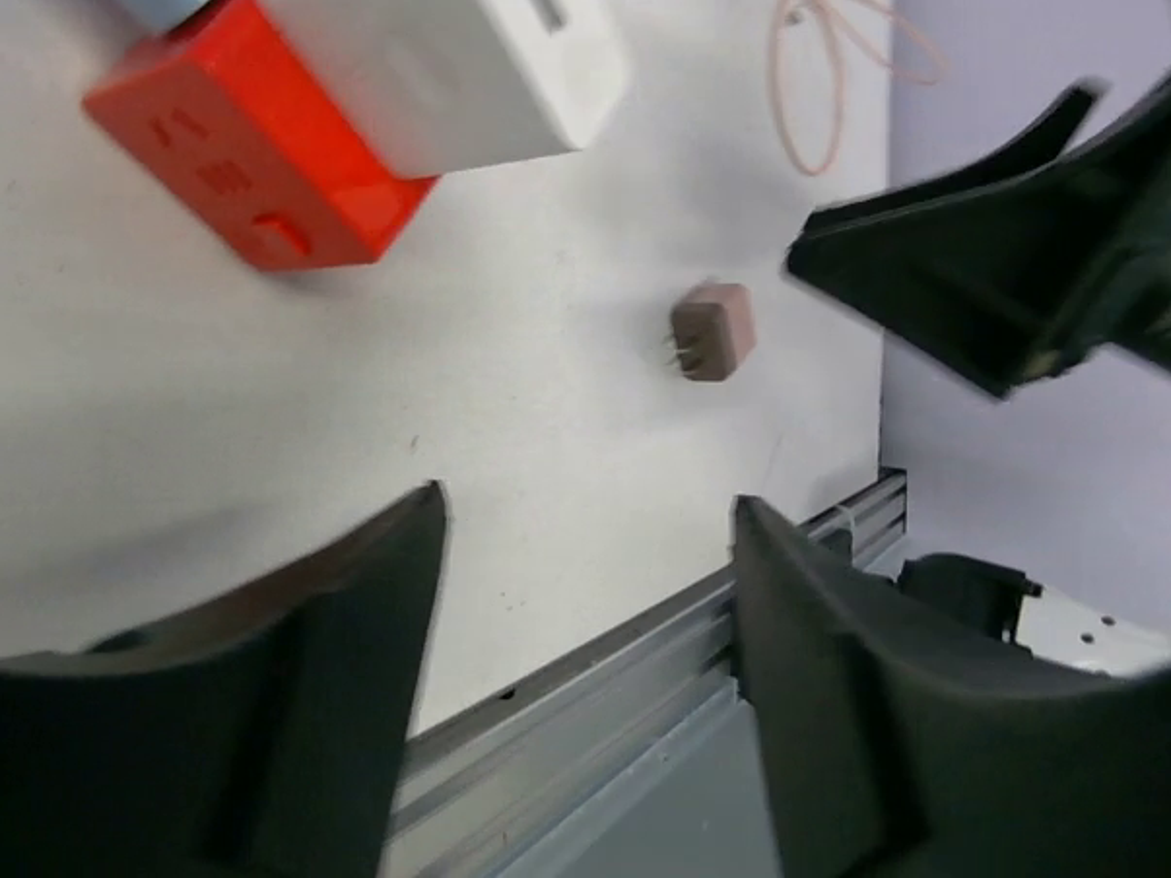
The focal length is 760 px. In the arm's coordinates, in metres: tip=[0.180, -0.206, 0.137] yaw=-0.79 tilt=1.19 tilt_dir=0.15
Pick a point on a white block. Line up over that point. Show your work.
White block: at (468, 57)
Going straight down, the gripper lands at: (241, 464)
Gap right in the image ~ -0.015 m, after correcting for the viewing angle (in raw pixels, the point is right of the landing spot)
Gap up in the image ~ 0.085 m
Image right, in the arm's axes = (cos(yaw), sin(yaw)) = (cos(-0.79), sin(-0.79)) = (0.704, -0.710)
Image up, in the arm's axes = (-sin(yaw), cos(yaw)) = (0.710, 0.704)
Move = gap right * image right + gap up * image up = -0.015 * (0.704, -0.710) + 0.085 * (0.710, 0.704) = (0.050, 0.070) m
New position = tip + move = (0.180, -0.206) + (0.050, 0.070) = (0.230, -0.136) m
Length of the move = sqrt(0.050**2 + 0.070**2) = 0.086 m
Lined up before the move (within 0.02 m)? 0.086 >= 0.02, so no
